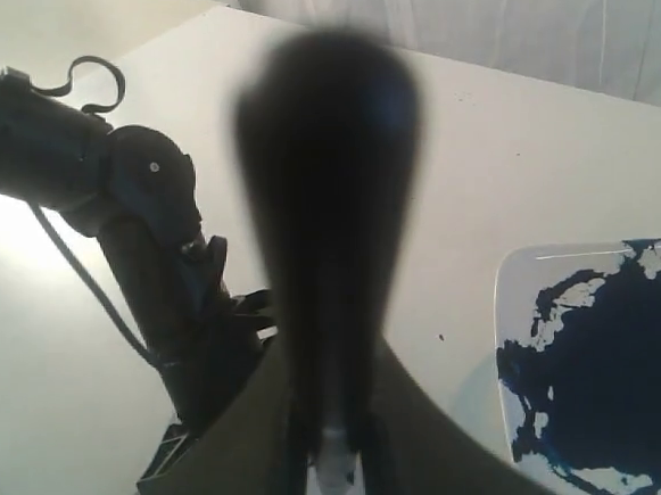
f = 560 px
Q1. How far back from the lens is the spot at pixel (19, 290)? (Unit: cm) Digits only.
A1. 63.1

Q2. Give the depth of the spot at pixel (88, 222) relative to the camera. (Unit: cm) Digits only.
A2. 32.3

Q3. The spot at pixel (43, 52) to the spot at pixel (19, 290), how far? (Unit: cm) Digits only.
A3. 86.8

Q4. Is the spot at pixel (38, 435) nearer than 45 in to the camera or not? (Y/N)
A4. Y.

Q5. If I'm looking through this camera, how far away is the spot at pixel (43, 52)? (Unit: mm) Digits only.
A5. 1271

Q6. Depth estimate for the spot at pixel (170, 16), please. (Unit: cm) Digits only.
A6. 124.4

